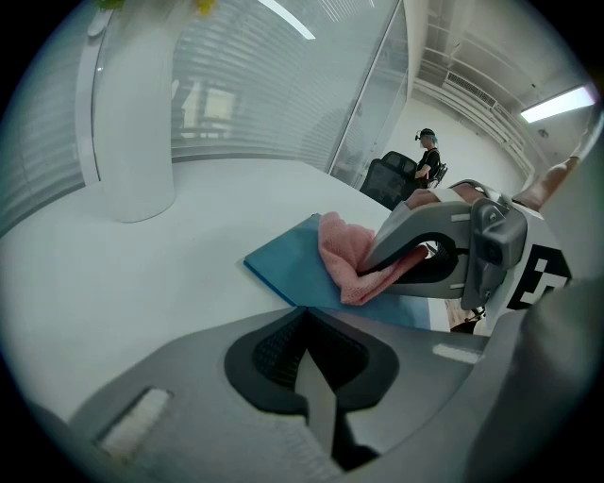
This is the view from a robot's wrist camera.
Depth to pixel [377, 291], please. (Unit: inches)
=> 4.6 in.
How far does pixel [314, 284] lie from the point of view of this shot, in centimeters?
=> 14.0 cm.
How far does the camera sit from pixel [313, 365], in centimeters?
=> 9.6 cm.
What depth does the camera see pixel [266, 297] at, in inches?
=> 4.8 in.
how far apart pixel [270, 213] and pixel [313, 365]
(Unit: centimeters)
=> 20.4 cm.
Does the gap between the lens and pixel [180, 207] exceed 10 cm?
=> Yes.
